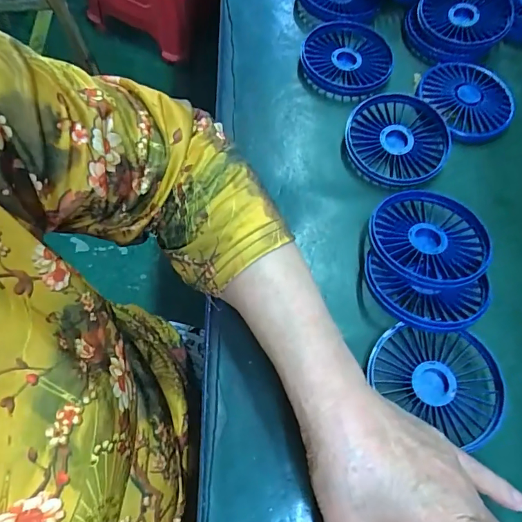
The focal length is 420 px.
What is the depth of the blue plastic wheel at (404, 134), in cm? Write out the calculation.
Edges: (344, 141), (451, 141)
Actual size ≈ 9.5 cm
Size in pixels = 451 − 344 = 107 px
Distance from the camera = focal length × actual size / size in pixels = 420 × 9.5 / 107 = 37.3 cm
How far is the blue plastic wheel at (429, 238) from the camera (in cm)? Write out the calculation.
Edges: (369, 238), (489, 238)
Actual size ≈ 9.2 cm
Size in pixels = 489 − 369 = 120 px
Distance from the camera = focal length × actual size / size in pixels = 420 × 9.2 / 120 = 32.2 cm
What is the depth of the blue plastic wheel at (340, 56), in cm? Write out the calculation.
Edges: (299, 60), (393, 60)
Actual size ≈ 9.0 cm
Size in pixels = 393 − 299 = 94 px
Distance from the camera = focal length × actual size / size in pixels = 420 × 9.0 / 94 = 40.2 cm
